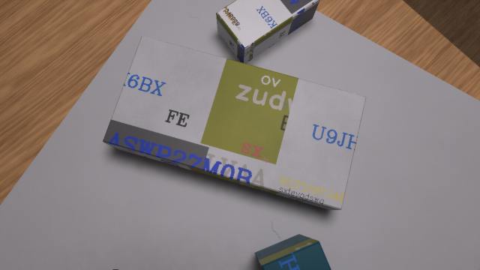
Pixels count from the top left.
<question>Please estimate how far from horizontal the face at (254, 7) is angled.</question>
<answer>approx. 0 degrees</answer>
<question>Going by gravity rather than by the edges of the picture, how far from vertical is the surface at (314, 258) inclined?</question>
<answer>approx. 90 degrees</answer>
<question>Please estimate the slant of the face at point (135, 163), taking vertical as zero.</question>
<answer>approx. 90 degrees</answer>
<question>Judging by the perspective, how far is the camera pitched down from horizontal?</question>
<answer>approx. 78 degrees</answer>
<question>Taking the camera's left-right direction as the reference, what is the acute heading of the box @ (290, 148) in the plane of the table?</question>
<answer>approx. 16 degrees</answer>
